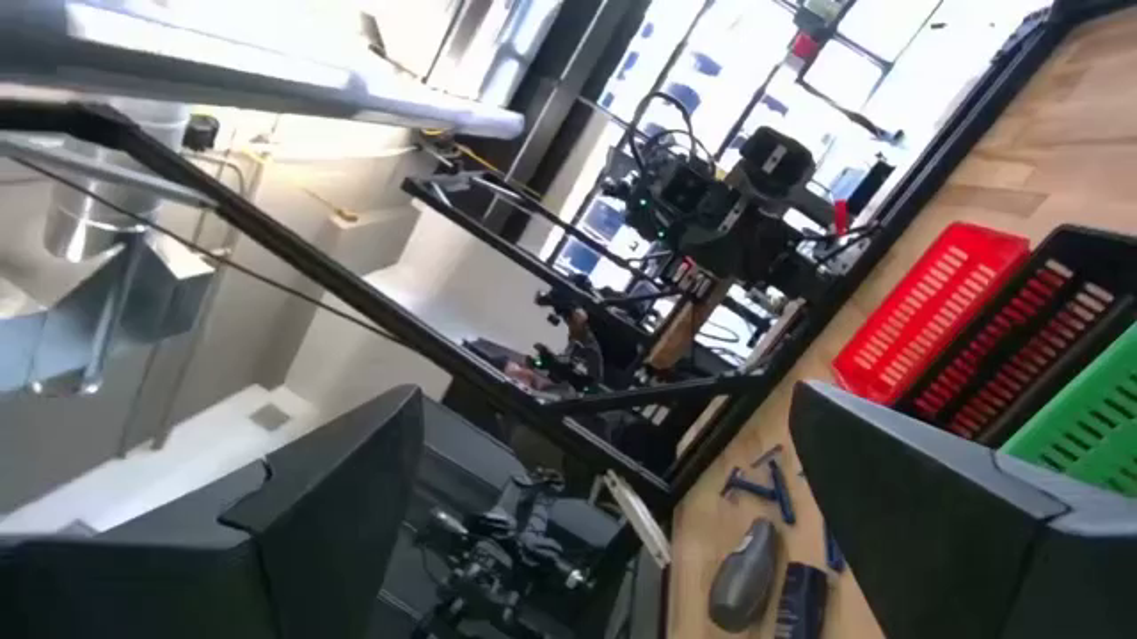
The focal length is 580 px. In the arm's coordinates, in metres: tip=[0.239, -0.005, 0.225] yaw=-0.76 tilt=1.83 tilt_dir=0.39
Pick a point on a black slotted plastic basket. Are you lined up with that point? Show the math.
Black slotted plastic basket: pixel (1056, 316)
Where the gripper would land if lowered straight down: below the picture
Gap right in the picture: about 0.202 m
Gap up in the picture: about 0.236 m
Picture right, in the arm's axes = (cos(yaw), sin(yaw)) = (cos(-0.76), sin(-0.76)) = (0.725, -0.689)
Picture up, in the arm's axes = (-sin(yaw), cos(yaw)) = (0.689, 0.725)
Move = gap right * picture right + gap up * picture up = 0.202 * (0.725, -0.689) + 0.236 * (0.689, 0.725) = (0.309, 0.032) m
Target = tip + move = (0.239, -0.005) + (0.309, 0.032) = (0.548, 0.027) m
Length of the move = sqrt(0.309^2 + 0.032^2) = 0.311 m
Lined up (within 0.02 m)? 0.311 >= 0.02, so no
